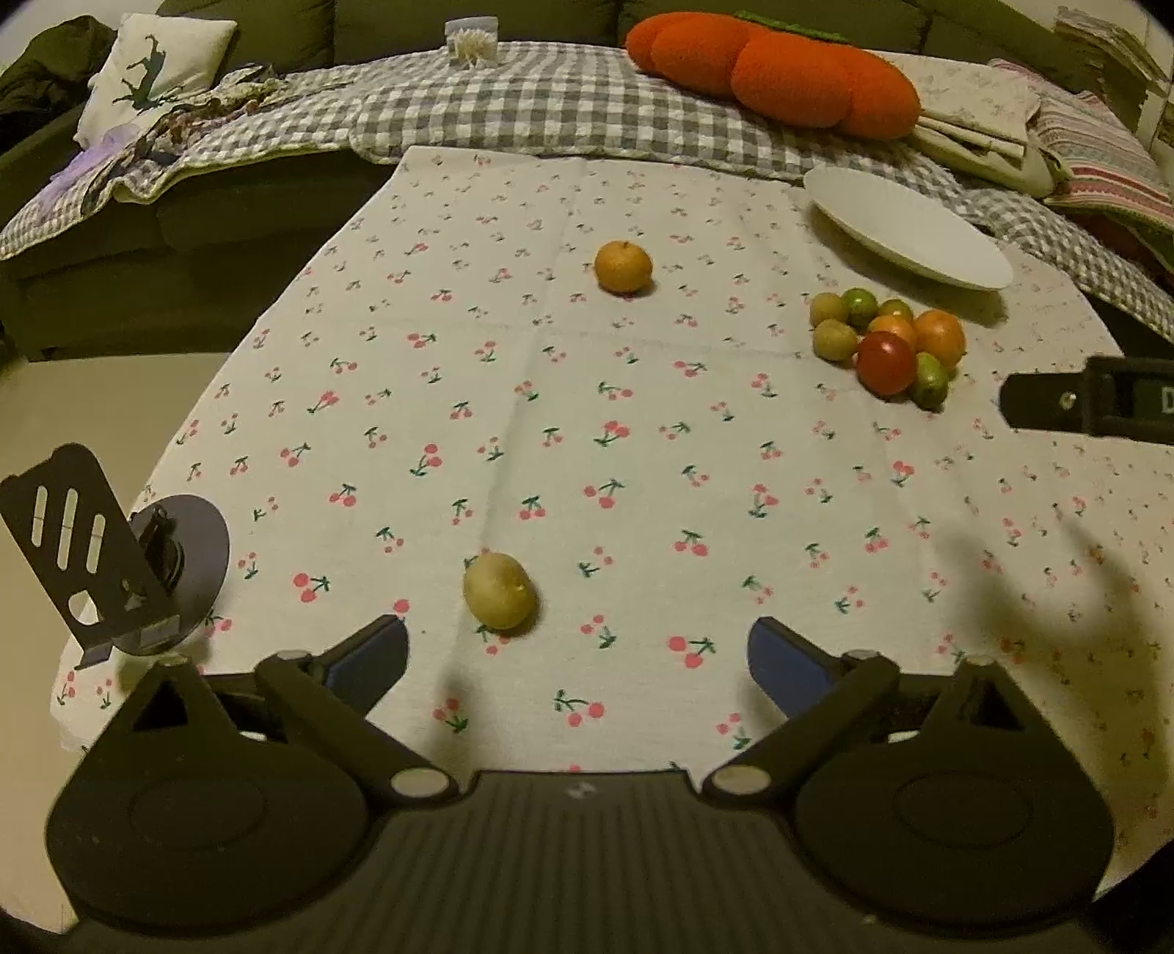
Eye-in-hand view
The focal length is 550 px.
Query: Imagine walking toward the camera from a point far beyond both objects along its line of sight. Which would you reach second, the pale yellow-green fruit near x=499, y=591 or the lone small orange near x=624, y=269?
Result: The pale yellow-green fruit.
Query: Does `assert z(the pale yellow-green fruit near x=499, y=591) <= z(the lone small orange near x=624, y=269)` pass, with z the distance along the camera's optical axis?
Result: Yes.
